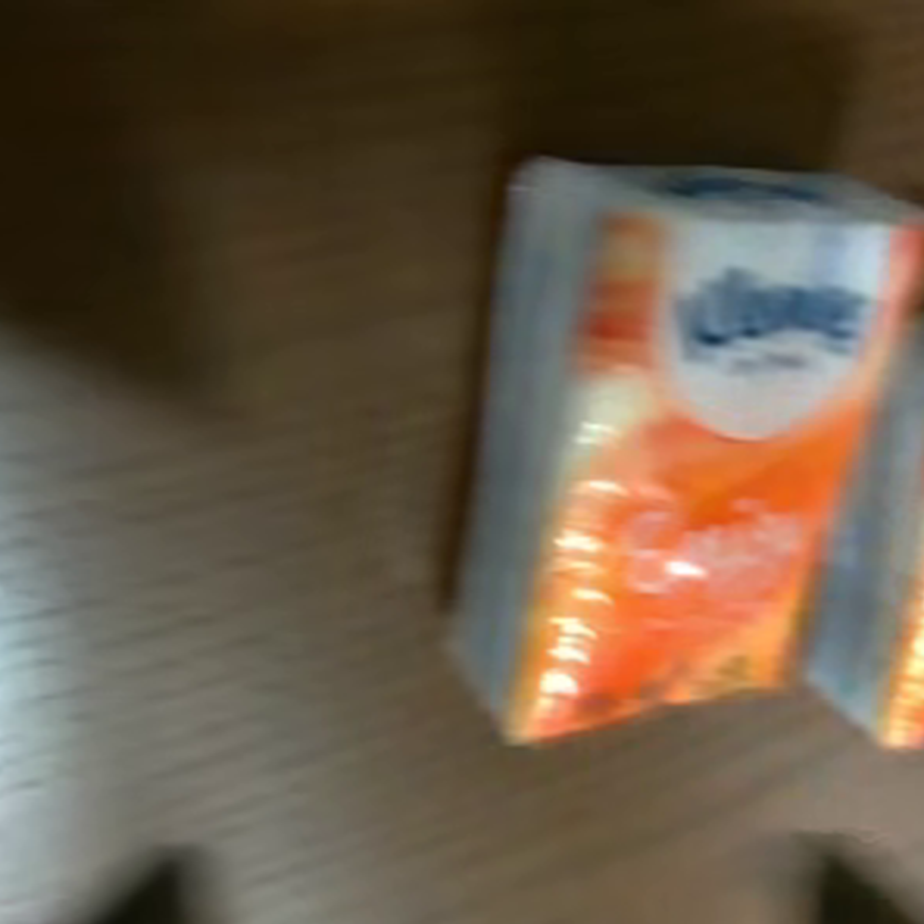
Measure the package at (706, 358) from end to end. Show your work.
Actual size ≈ 7.3 cm
Opposite edges: (662, 703), (730, 173)
Size in pixels = √((730 - 662)² + (703 - 173)²) = 534 px
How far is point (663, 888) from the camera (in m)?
0.232
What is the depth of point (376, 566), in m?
0.150
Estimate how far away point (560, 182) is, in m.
0.122
